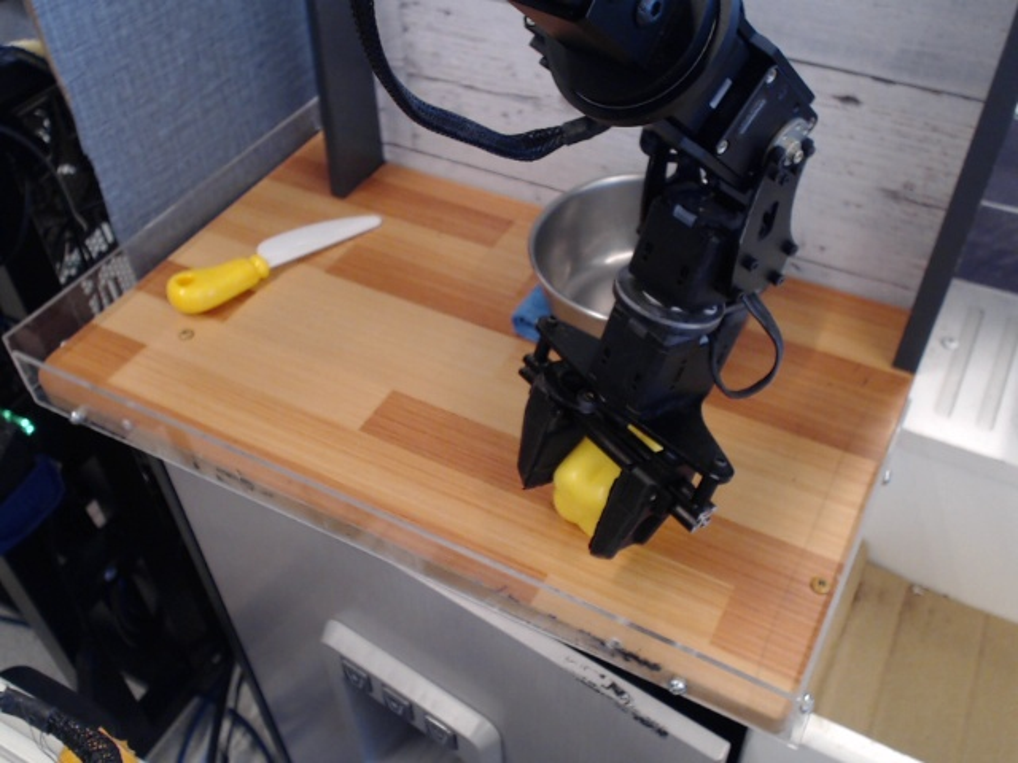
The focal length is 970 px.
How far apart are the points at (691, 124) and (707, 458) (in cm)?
13.0
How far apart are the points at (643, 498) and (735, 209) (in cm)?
10.8
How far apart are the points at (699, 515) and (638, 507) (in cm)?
2.2
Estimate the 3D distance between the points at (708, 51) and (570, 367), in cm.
18.0
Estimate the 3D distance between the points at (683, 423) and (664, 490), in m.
0.026
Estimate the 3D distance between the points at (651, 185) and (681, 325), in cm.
4.9
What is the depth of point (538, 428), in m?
0.392
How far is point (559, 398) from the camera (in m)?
0.383
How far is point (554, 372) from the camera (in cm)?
38.9
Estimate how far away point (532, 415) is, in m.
0.394
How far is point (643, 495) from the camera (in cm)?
35.3
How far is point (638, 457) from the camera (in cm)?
36.6
